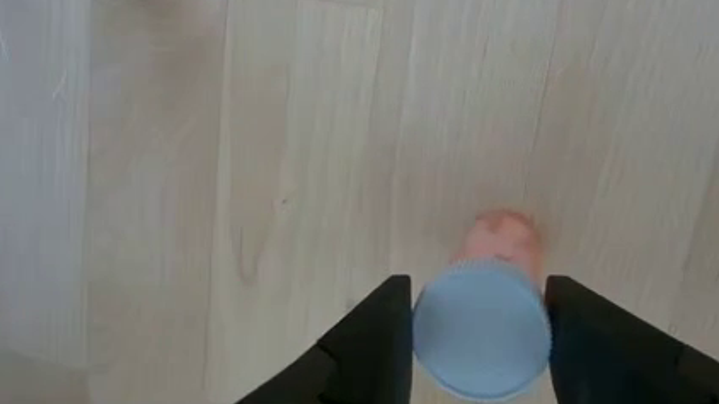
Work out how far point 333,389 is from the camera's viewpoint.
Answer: 64 millimetres
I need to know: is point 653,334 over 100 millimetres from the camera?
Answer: no
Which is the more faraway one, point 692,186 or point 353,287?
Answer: point 353,287
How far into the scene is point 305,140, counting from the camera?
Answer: 164 millimetres
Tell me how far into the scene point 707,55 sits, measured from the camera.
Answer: 130 millimetres
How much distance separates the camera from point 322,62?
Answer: 158 millimetres
